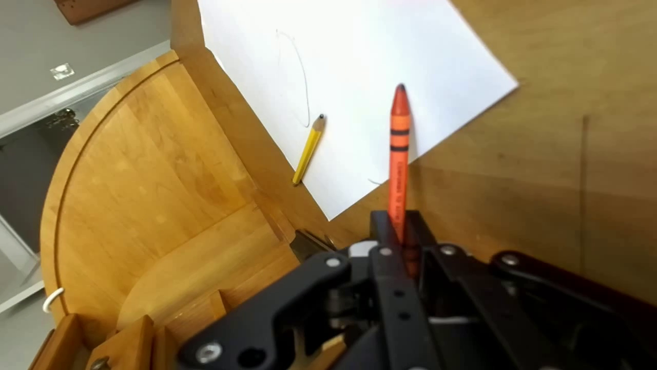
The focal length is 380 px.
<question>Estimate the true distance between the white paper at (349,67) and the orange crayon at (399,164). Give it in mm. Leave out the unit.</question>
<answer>55</answer>
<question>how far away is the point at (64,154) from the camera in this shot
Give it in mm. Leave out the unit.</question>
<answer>577</answer>
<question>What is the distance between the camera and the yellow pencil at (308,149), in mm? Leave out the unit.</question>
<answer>279</answer>
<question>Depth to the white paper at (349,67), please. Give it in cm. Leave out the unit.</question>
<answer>17.4</answer>
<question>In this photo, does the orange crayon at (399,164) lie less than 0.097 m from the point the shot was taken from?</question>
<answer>no</answer>
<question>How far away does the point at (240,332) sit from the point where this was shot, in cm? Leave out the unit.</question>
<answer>8.9</answer>
